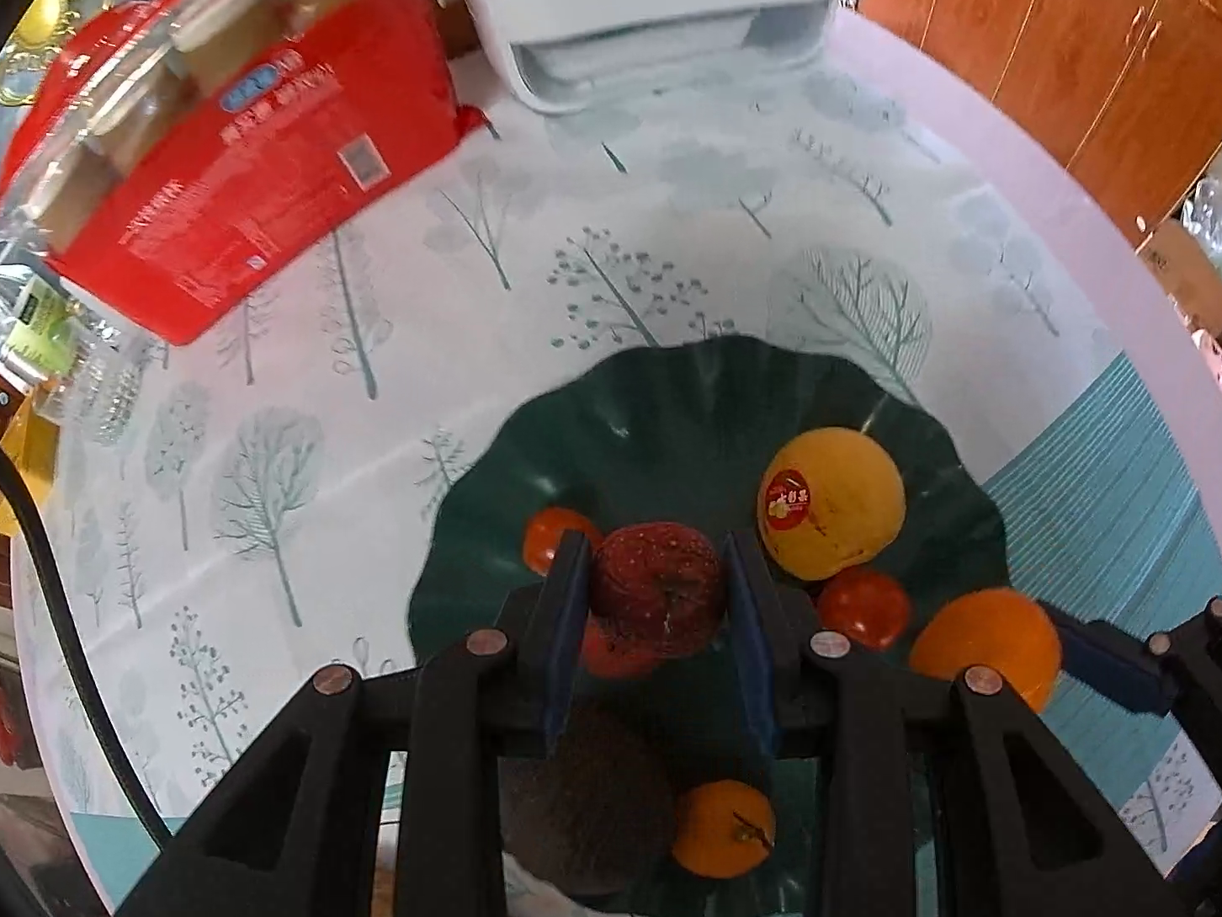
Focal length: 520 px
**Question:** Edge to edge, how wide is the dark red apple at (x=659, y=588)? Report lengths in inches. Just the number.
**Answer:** 1.2

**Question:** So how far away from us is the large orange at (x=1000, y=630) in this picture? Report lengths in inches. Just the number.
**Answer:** 3.8

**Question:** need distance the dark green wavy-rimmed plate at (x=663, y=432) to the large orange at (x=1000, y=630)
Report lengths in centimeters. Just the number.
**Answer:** 14.8

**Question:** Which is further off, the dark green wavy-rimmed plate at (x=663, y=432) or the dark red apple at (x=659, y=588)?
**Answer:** dark green wavy-rimmed plate

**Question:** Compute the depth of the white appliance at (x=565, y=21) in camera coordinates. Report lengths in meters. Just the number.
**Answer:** 0.233

